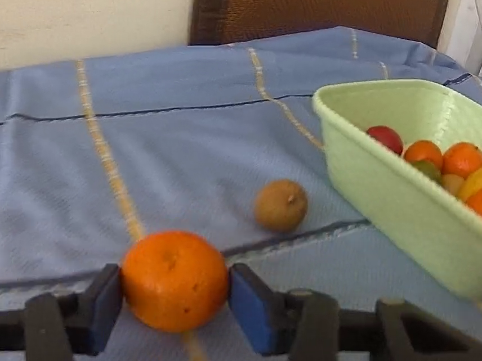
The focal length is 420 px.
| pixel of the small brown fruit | (x=281, y=204) |
